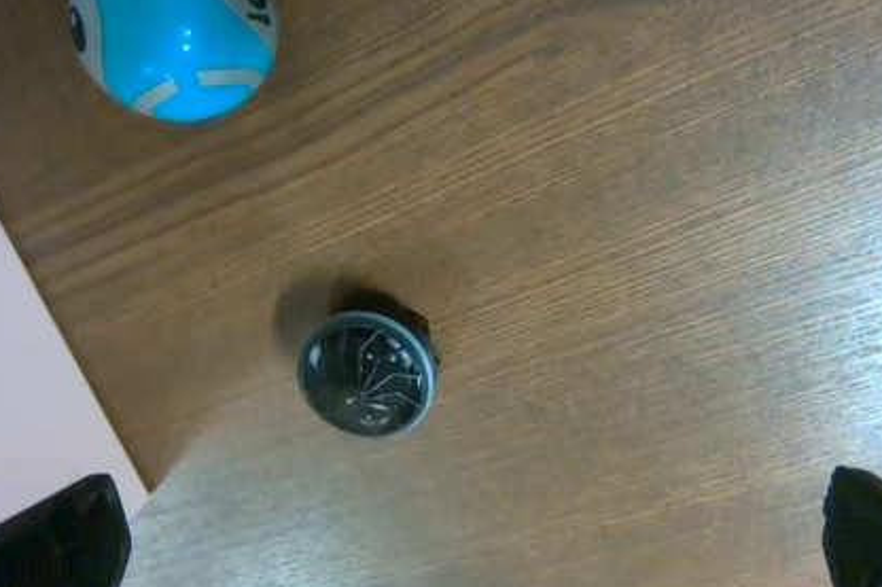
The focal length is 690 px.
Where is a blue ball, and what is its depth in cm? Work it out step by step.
Position in the image: (172, 15)
Opposite edges: (68, 20), (276, 20)
Size in pixels = 276 − 68 = 208 px
Actual size ≈ 5.9 cm
Depth = focal length × actual size / size in pixels = 690 × 5.9 / 208 = 19.6 cm
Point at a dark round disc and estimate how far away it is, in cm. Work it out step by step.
Position in the image: (365, 361)
Opposite edges: (297, 374), (433, 374)
Size in pixels = 433 − 297 = 136 px
Actual size ≈ 5.2 cm
Depth = focal length × actual size / size in pixels = 690 × 5.2 / 136 = 26.4 cm
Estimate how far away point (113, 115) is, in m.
0.263
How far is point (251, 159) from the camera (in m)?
0.260
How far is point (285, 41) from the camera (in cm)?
24.4
